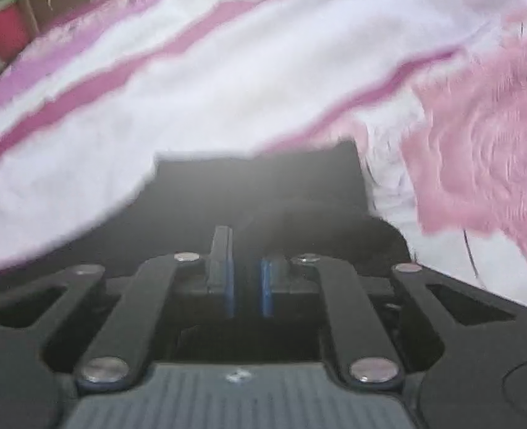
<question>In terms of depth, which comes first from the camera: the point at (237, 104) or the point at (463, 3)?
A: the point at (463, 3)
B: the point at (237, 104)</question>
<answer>A</answer>
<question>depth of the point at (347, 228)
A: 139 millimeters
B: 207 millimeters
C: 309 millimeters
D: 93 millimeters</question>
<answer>A</answer>
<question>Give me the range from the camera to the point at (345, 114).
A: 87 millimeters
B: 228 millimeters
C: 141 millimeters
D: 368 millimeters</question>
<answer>B</answer>
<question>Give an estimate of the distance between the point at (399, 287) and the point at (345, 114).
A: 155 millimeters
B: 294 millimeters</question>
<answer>A</answer>
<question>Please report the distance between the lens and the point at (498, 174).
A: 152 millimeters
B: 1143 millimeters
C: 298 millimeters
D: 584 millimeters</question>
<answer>A</answer>
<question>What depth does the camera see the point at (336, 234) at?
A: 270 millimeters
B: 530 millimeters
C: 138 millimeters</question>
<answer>C</answer>
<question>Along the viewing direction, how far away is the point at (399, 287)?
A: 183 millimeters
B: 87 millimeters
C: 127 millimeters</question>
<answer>B</answer>
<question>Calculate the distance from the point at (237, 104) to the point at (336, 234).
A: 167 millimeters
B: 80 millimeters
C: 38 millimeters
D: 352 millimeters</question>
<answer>A</answer>
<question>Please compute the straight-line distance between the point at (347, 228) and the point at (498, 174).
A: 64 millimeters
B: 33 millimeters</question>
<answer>A</answer>
